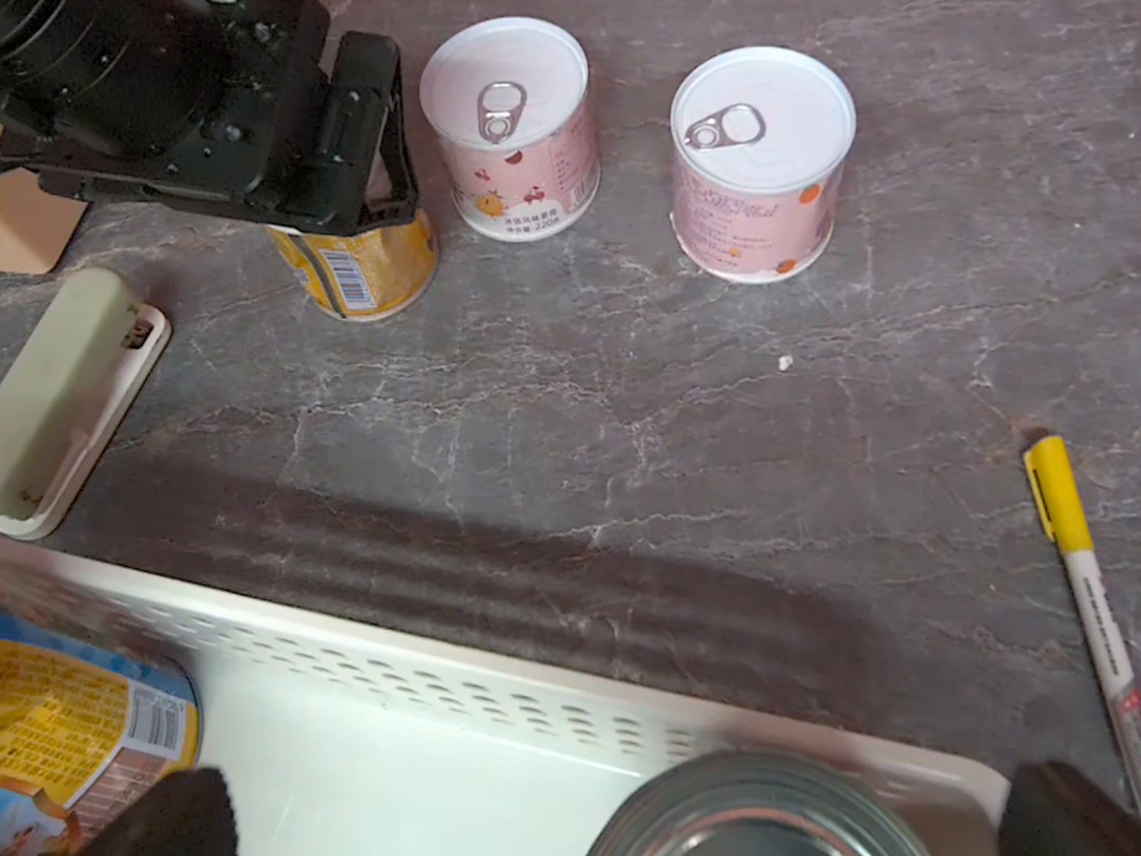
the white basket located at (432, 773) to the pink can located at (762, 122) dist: 10.4 inches.
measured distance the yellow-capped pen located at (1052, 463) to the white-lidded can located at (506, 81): 10.5 inches.
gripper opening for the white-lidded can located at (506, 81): 2.6 inches.
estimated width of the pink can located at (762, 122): 2.6 inches.
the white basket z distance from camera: 11.4 inches.
